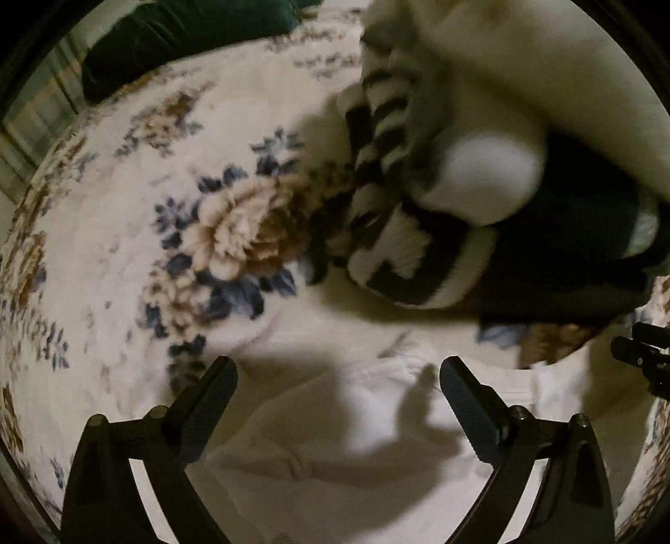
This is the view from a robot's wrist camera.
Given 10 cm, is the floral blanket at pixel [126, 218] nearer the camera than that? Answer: No
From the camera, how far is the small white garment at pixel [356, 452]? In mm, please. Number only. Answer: 125
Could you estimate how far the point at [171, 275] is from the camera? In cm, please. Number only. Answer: 18
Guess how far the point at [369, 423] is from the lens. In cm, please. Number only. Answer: 13
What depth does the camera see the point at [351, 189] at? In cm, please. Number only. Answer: 20
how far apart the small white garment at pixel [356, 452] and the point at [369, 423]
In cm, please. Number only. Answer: 2
